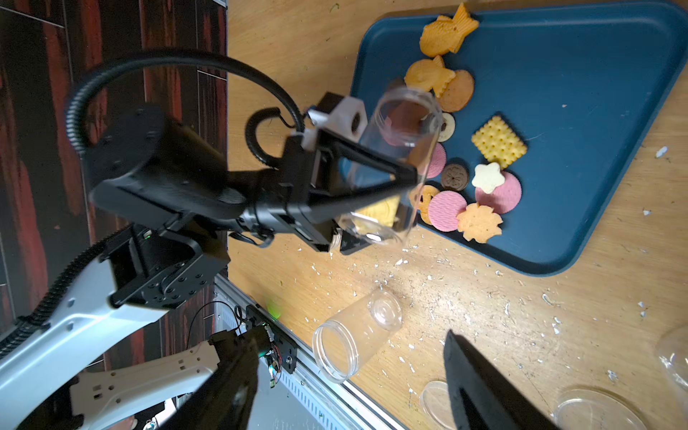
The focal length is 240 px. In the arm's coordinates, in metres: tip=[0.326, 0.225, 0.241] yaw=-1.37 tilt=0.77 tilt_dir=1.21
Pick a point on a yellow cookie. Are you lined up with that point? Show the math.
Yellow cookie: pixel (380, 212)
Going straight down, the gripper lands at: (476, 250)
Gap right in the image ≈ -0.040 m
Gap up in the image ≈ 0.044 m
Image right, in the arm's axes = (cos(yaw), sin(yaw)) = (cos(-1.37), sin(-1.37)) = (0.199, -0.980)
Image up, in the arm's axes = (-sin(yaw), cos(yaw)) = (0.980, 0.199)
Move = gap right × image right + gap up × image up = -0.040 × (0.199, -0.980) + 0.044 × (0.980, 0.199) = (0.035, 0.048) m
New position = tip + move = (0.326, 0.225) + (0.035, 0.048) = (0.361, 0.273) m
Length of the move = √(0.035² + 0.048²) = 0.059 m
Lined up (within 0.02 m)? 0.059 ≥ 0.02, so no
